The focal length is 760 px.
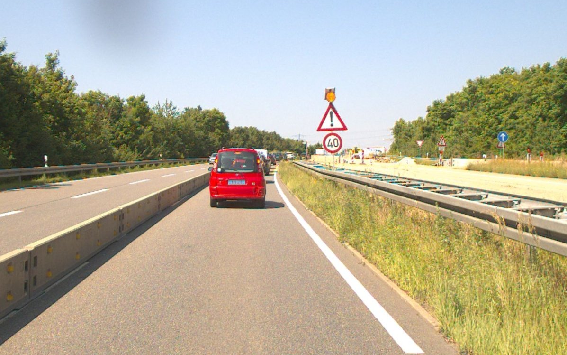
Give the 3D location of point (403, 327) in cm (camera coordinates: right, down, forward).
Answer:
(108, 129, 698)

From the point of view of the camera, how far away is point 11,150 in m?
41.6

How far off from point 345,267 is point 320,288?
5.80ft

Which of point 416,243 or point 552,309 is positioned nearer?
point 552,309

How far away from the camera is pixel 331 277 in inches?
388

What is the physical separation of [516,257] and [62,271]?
5.21 metres

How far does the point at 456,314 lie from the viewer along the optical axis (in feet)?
22.2

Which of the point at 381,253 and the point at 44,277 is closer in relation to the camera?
the point at 44,277

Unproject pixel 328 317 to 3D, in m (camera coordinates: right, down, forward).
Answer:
(0.42, 1.28, 7.37)

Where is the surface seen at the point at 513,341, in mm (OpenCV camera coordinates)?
(1544, 1048, 5231)

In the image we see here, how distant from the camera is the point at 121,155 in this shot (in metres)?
70.2

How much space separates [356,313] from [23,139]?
38398 millimetres

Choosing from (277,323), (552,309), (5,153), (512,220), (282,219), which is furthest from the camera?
(5,153)

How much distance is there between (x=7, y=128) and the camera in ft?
136

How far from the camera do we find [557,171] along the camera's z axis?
37660 mm

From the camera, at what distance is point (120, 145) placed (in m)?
78.4

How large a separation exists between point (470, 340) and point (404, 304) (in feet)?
6.01

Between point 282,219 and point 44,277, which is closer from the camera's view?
point 44,277

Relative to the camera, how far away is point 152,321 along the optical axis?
7145 mm

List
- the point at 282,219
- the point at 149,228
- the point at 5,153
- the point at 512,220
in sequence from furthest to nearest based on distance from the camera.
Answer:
the point at 5,153 > the point at 282,219 > the point at 149,228 > the point at 512,220

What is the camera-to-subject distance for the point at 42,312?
748 centimetres

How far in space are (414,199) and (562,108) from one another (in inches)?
2469

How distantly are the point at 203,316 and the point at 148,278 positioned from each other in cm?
234
